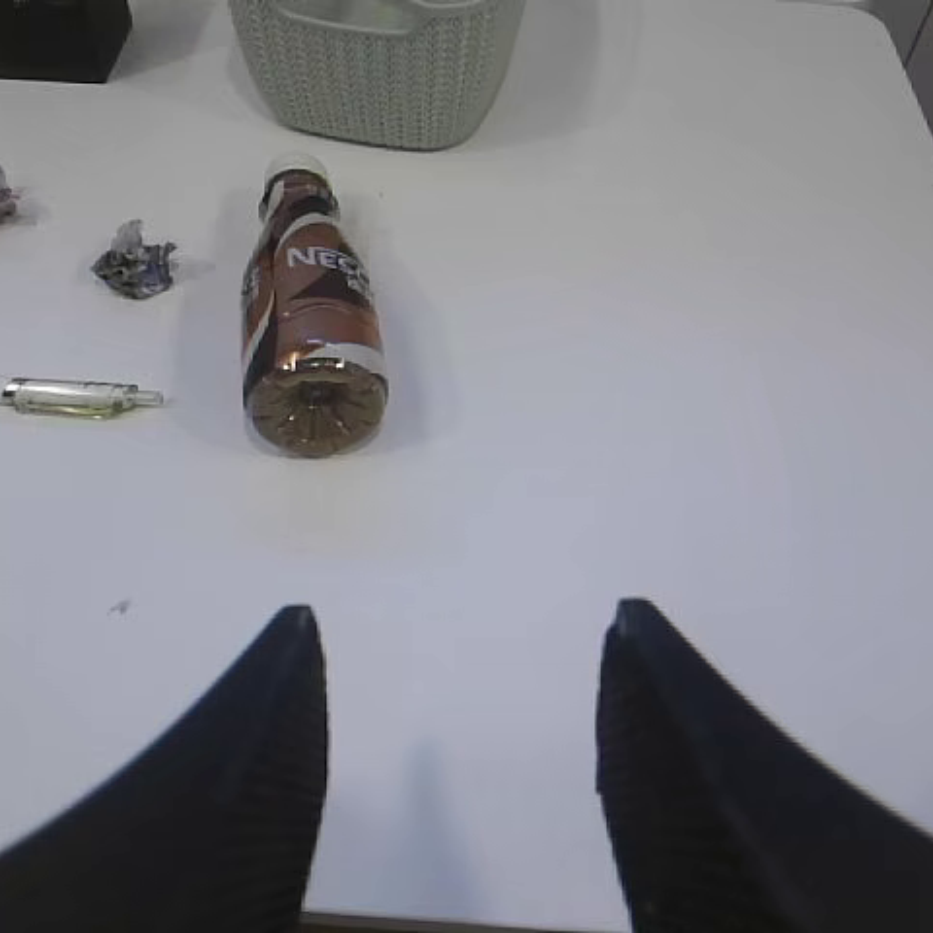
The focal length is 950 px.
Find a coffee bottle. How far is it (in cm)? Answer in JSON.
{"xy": [315, 374], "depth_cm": 36.5}
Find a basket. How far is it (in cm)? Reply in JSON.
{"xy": [380, 72], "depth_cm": 49.2}
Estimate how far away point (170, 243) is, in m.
0.466
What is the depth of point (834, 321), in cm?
47.3
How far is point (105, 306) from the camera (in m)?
0.454
